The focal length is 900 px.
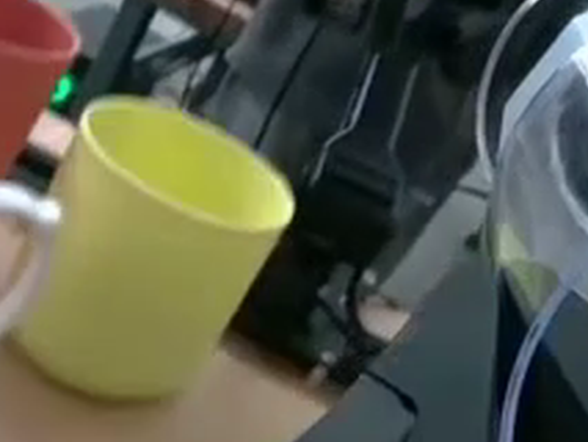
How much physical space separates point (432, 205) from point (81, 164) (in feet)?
1.340

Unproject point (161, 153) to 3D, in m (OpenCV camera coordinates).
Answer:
(-0.054, -0.029, 0.387)

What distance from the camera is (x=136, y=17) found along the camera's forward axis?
6.218 ft

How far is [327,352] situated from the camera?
0.734 meters

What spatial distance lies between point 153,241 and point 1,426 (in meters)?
0.081

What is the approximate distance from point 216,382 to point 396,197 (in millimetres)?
320

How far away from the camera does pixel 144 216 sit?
319mm

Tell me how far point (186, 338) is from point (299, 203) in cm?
36.9

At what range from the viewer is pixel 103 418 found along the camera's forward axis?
354 mm

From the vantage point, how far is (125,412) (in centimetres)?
36.3

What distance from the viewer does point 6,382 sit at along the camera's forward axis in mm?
348

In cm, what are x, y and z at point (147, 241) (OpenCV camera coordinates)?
(-4.9, 0.7, 32.2)

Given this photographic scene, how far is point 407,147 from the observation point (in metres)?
0.687

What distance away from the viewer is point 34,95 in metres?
0.352

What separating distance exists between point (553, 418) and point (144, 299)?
10.43 inches

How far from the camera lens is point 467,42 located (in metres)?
0.504

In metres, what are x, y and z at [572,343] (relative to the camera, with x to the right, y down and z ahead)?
(0.026, 0.011, 0.080)
